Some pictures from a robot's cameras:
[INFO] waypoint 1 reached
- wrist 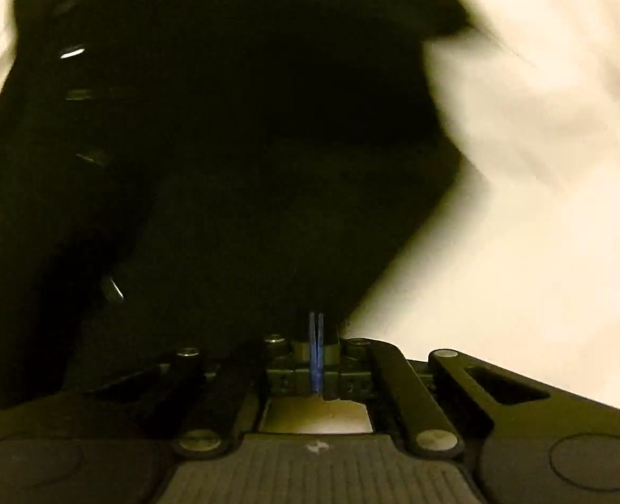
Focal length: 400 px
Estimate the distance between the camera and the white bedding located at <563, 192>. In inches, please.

Approx. 6.3 inches.

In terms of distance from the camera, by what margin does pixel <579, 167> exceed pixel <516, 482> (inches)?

Approx. 4.6 inches.

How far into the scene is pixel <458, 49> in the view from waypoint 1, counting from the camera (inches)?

Approx. 7.3 inches.

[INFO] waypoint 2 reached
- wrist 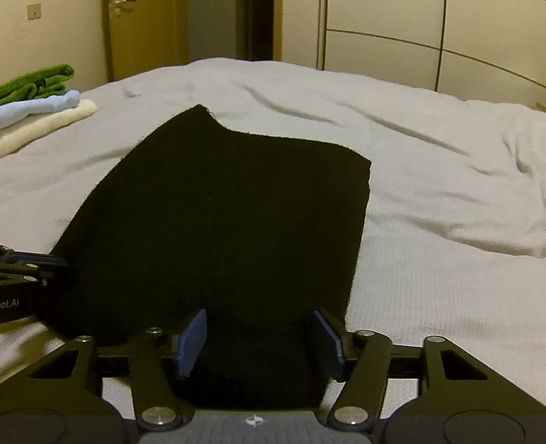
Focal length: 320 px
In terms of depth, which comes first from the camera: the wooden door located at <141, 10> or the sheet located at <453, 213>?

The sheet.

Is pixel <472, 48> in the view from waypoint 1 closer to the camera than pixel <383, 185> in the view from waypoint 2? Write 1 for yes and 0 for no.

1

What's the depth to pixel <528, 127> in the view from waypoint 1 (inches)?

Approx. 6.8 inches.

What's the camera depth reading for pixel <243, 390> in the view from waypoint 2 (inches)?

Approx. 4.7 inches.

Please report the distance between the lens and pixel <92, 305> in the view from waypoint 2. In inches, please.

Approx. 6.2 inches.

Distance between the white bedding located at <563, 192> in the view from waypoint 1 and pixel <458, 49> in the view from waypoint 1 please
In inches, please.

Approx. 3.8 inches.

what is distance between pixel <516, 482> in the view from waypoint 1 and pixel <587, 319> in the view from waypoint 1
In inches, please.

Approx. 5.1 inches.

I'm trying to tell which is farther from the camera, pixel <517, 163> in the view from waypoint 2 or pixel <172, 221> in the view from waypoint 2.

Pixel <517, 163> in the view from waypoint 2.

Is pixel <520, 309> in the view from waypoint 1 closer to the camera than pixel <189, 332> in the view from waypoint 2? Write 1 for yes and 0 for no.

0

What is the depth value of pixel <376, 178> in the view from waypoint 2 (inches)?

Approx. 16.1 inches.

